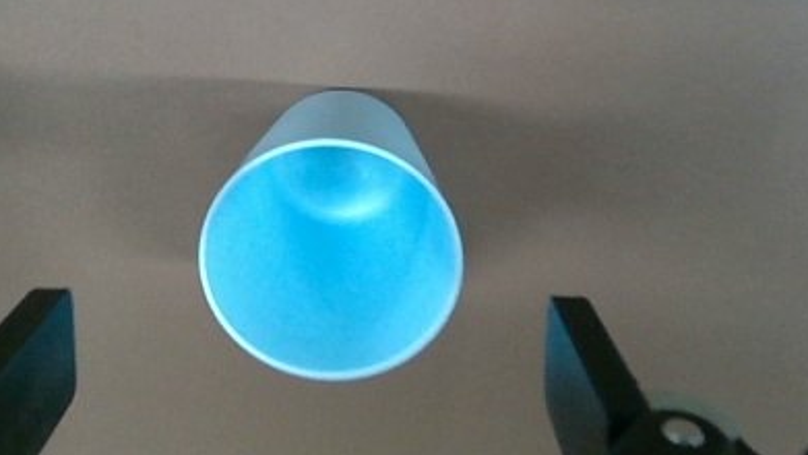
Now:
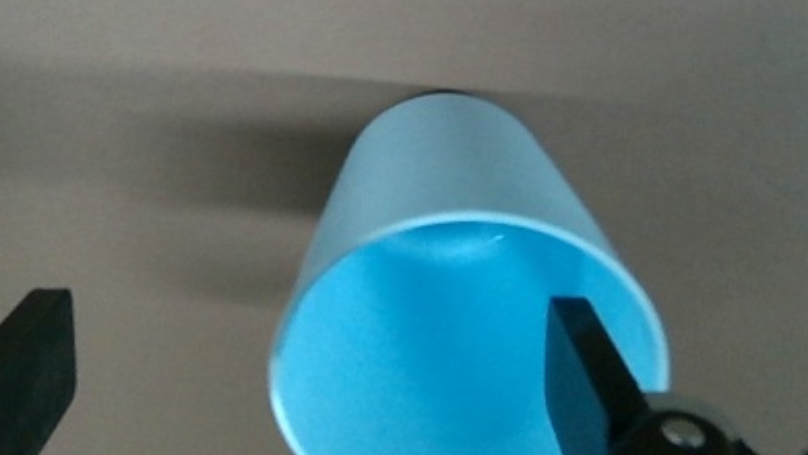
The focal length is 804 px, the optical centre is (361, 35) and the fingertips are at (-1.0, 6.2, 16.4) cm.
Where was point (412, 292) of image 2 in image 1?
[308, 229]
